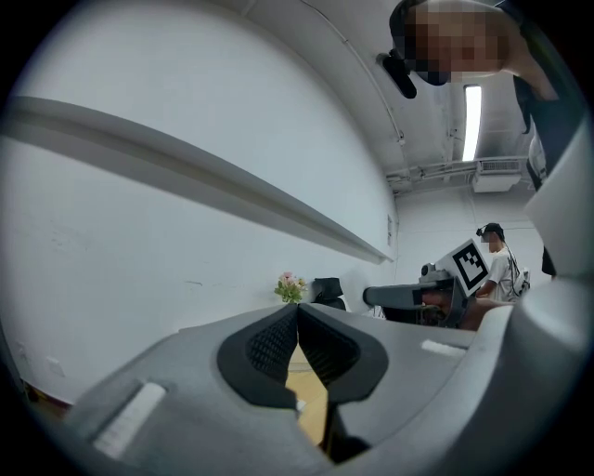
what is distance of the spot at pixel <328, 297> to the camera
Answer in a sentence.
In camera coordinates, the spot at pixel <328, 297> has a depth of 115 cm.
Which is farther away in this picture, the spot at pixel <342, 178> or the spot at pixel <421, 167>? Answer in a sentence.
Measured from the camera, the farther of the spot at pixel <342, 178> and the spot at pixel <421, 167> is the spot at pixel <421, 167>.
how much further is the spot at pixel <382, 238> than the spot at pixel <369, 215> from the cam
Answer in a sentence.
Relative to the spot at pixel <369, 215>, the spot at pixel <382, 238> is further back by 54 cm.
